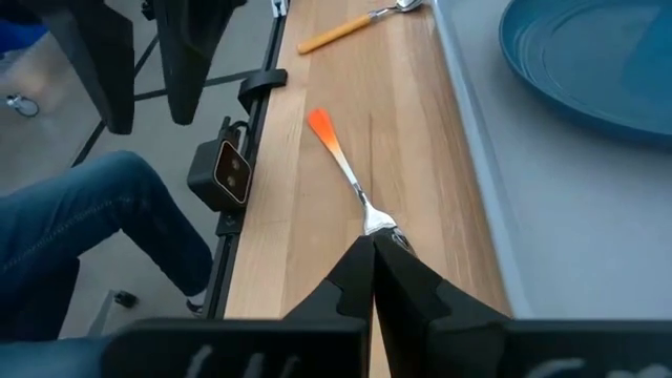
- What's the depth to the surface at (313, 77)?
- about 38.2 cm
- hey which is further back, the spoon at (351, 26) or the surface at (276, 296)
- the spoon at (351, 26)
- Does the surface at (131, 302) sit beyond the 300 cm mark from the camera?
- no
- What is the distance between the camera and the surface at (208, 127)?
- about 167.8 cm
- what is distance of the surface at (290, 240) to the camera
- about 26.6 cm
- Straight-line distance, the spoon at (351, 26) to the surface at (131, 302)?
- about 124.9 cm
